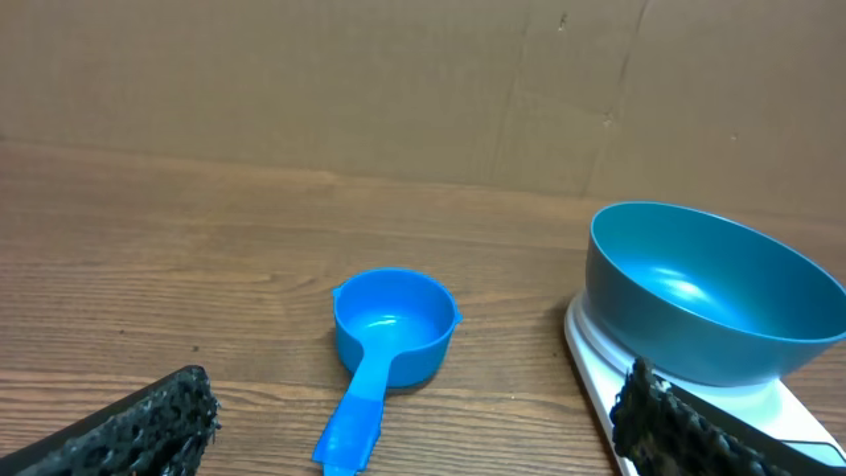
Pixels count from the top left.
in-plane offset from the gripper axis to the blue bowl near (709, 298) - 24.2 centimetres right; 13.2 centimetres down.
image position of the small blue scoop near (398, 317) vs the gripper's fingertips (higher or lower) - Higher.
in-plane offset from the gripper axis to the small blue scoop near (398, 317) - 2.1 centimetres left; 13.7 centimetres down.
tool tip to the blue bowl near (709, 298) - 36.0 centimetres.
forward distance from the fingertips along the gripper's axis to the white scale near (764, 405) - 14.6 centimetres.
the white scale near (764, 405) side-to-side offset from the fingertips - 23.9 centimetres right.
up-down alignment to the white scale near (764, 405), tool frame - 16.3 centimetres down.
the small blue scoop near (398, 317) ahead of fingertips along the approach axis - 21.2 centimetres.
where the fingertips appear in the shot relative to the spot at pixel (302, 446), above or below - Above.
